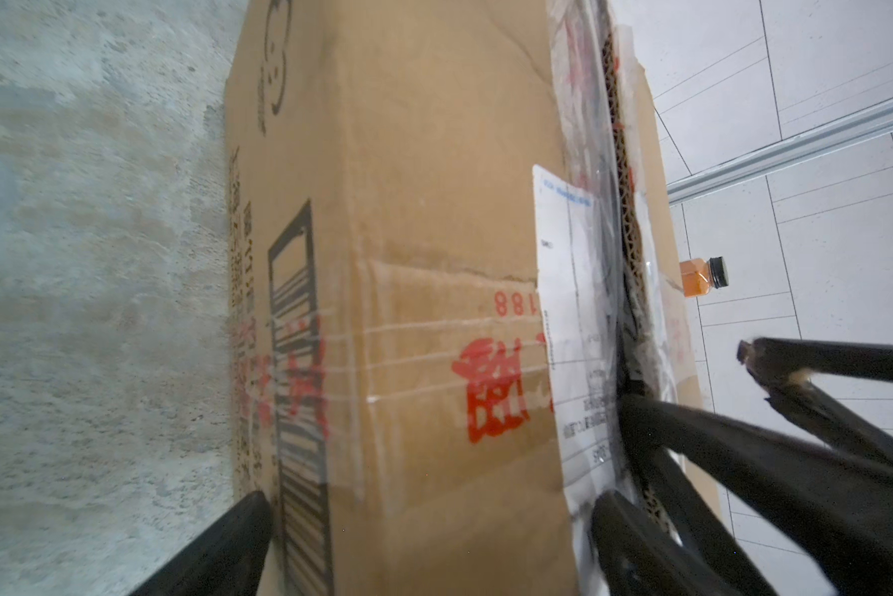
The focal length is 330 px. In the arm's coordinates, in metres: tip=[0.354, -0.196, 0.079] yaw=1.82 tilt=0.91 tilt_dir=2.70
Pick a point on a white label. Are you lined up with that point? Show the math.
White label: pixel (574, 300)
Spot straight below the gripper: (426, 510)
Offset right in the image: about 0.027 m
Offset up in the image: about 0.054 m
Image right, in the arm's axes = (cos(yaw), sin(yaw)) = (cos(1.82), sin(1.82)) = (-0.247, 0.969)
Image up, in the arm's axes = (-sin(yaw), cos(yaw)) = (-0.969, -0.247)
Move = offset right * image right + offset up * image up = 0.027 * (-0.247, 0.969) + 0.054 * (-0.969, -0.247) = (-0.059, 0.013) m
Target = tip + move = (0.354, -0.196) + (-0.059, 0.013) = (0.295, -0.183) m
Distance to move = sqrt((-0.059)^2 + 0.013^2) = 0.060 m
Lined up (within 0.02 m)? 0.060 >= 0.02, so no
